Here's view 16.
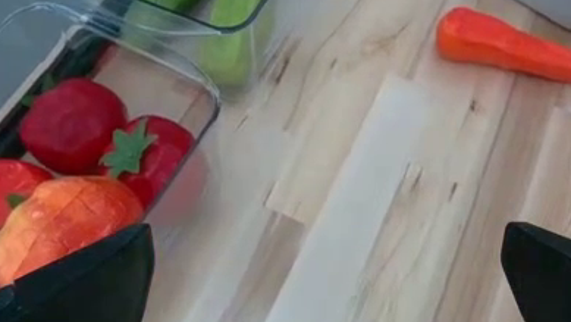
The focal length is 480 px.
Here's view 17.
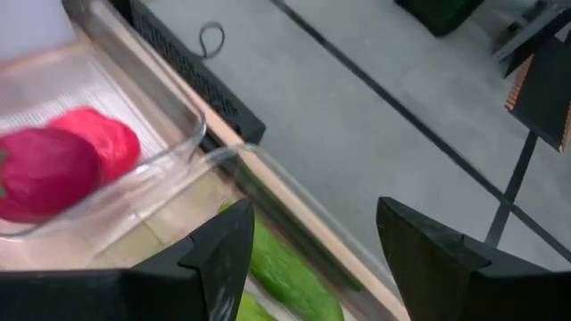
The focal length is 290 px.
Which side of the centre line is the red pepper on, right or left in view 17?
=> left
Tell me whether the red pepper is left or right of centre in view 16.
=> left
